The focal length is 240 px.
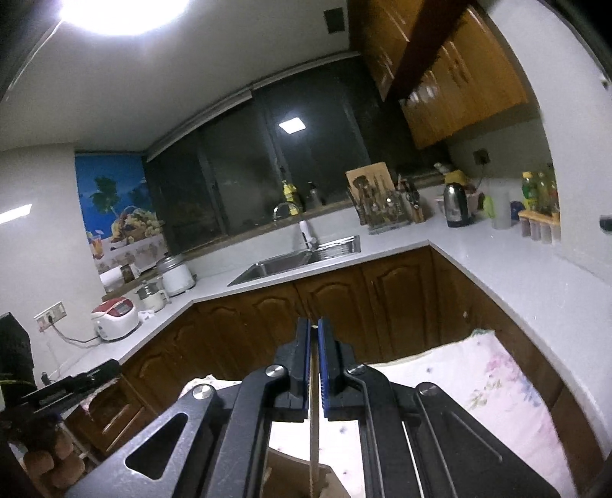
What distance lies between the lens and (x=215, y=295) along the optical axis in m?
1.372

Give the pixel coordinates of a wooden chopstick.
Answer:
(313, 452)

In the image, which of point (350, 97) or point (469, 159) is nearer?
point (469, 159)

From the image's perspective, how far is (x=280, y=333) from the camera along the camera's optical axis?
4.543 feet

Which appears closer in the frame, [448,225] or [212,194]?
[448,225]

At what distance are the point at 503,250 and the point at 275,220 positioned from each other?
156.7cm

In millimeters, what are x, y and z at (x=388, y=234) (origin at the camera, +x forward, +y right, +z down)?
(1417, 487, -174)

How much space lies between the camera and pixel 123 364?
0.784m

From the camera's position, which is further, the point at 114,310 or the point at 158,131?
the point at 158,131

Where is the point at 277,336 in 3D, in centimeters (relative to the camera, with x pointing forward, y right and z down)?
(139.3, -19.9, 45.2)

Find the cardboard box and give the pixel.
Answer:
(291, 471)

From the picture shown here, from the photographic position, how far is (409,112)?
1.397m

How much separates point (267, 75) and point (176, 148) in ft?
3.744

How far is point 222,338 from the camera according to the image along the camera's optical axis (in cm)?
146.7

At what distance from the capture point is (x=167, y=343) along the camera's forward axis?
43.90 inches

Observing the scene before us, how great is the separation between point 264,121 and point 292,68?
1.856 feet

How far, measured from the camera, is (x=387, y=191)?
1490mm

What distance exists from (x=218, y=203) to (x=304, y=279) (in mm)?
1287

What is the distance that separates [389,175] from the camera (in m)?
1.513
